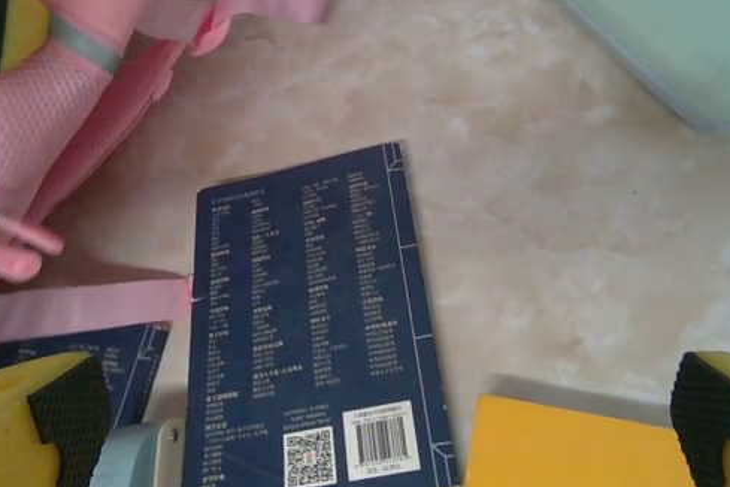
1. Would a person carrying the thin navy paperback books over to the mint-green oblong pencil case at [687, 5] have to move it toward the right or the left side of the photo?
Right
2. With respect to the image's vertical axis, is the thin navy paperback books displaced down or up from the mint-green oblong pencil case at [687, 5]?
Down
3. Is a 540mm forward movement of the gripper going to overshoot the mint-green oblong pencil case at [687, 5] with the fingertips? True or false?
True
